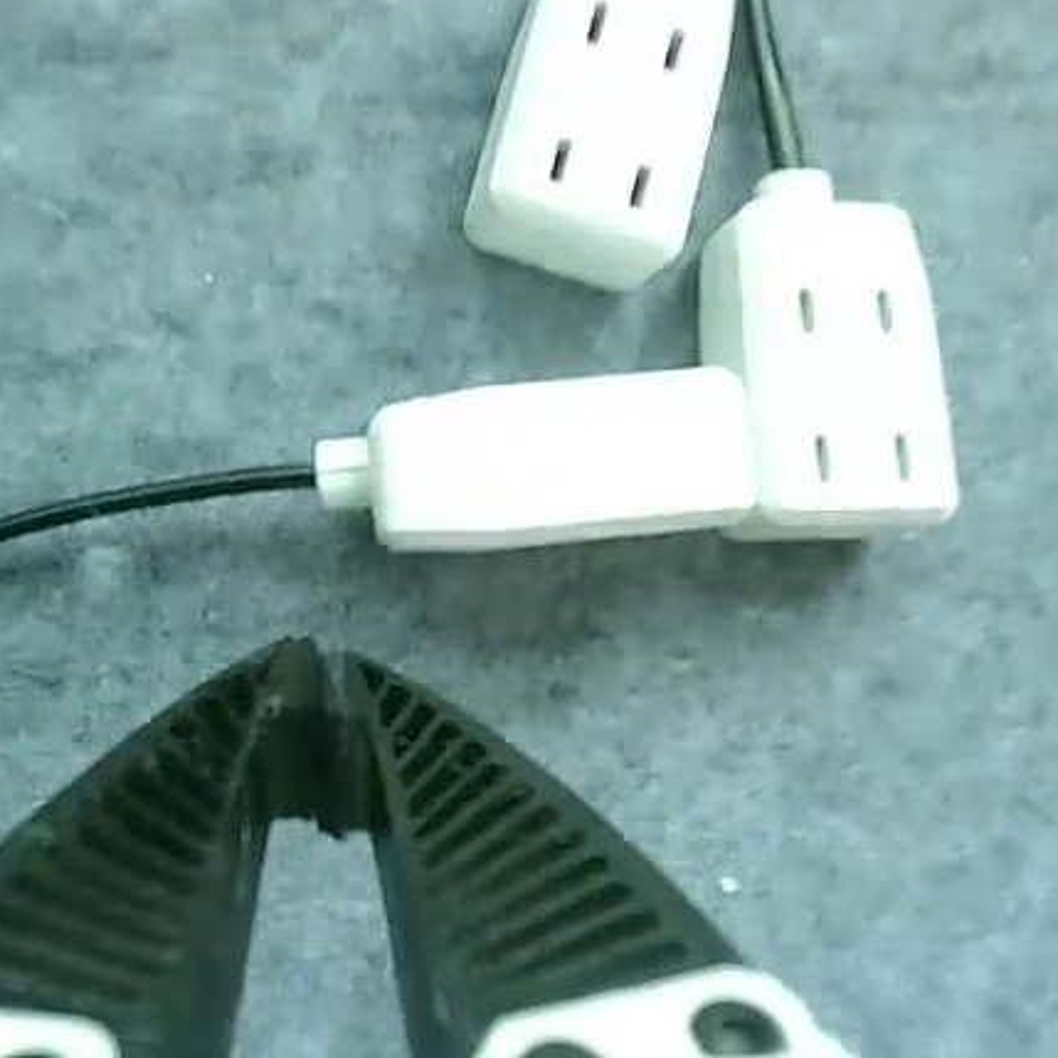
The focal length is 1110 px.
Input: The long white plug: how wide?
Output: 2.1 cm
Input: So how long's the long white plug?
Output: 5.6 cm
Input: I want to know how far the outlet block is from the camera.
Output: 15.5 cm
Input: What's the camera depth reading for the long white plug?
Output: 14.3 cm
